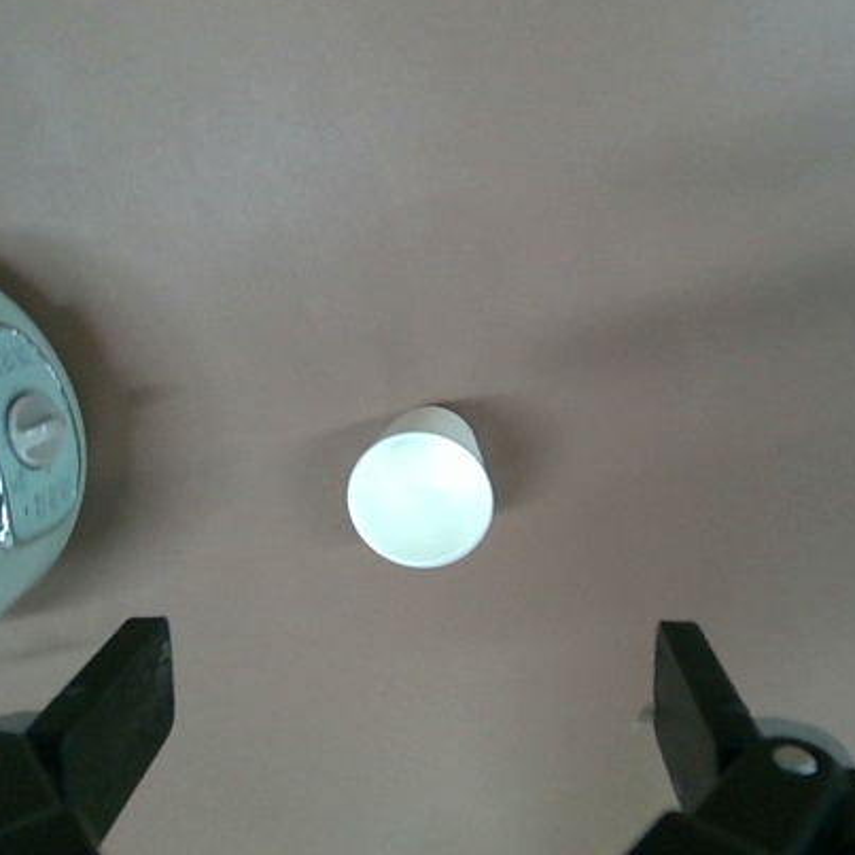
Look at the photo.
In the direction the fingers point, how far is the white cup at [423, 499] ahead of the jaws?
27.4 centimetres.
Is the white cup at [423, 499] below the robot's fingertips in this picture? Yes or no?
No.
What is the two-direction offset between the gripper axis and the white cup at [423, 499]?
Left 1.3 centimetres / down 3.9 centimetres.
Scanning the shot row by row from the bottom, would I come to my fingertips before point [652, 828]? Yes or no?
No.
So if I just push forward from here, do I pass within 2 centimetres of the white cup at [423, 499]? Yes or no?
No.
